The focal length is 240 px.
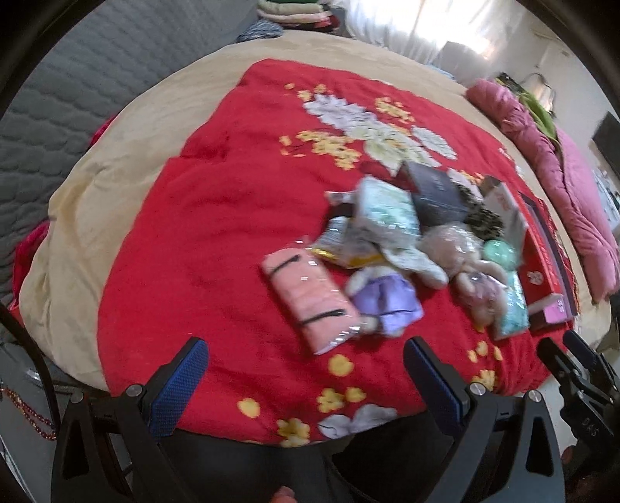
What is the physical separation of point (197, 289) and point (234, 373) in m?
0.076

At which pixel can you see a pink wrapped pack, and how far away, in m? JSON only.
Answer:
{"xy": [310, 298], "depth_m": 0.176}

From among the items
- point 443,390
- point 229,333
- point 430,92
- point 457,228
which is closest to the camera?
point 443,390

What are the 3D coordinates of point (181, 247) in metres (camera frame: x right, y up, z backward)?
(-0.118, 0.022, -0.200)

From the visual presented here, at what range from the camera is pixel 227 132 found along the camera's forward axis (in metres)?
0.282

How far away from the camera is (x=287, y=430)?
0.162 metres

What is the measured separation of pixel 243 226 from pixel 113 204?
175 mm

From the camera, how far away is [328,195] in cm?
26.2

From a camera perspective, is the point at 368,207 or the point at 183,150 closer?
the point at 368,207

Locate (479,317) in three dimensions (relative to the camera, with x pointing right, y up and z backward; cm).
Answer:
(18.5, -5.1, -20.6)

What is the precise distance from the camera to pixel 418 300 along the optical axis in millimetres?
214

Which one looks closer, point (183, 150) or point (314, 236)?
point (314, 236)

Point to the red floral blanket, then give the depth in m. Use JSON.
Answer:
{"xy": [217, 217], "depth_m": 0.222}

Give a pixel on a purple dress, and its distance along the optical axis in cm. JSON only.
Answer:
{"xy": [388, 298], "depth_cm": 17.5}

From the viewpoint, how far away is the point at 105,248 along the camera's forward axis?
18.5 centimetres

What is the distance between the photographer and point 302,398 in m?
0.167

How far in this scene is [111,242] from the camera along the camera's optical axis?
188mm

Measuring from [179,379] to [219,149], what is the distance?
11.51 inches

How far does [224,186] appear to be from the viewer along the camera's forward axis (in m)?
0.237

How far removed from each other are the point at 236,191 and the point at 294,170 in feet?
0.257
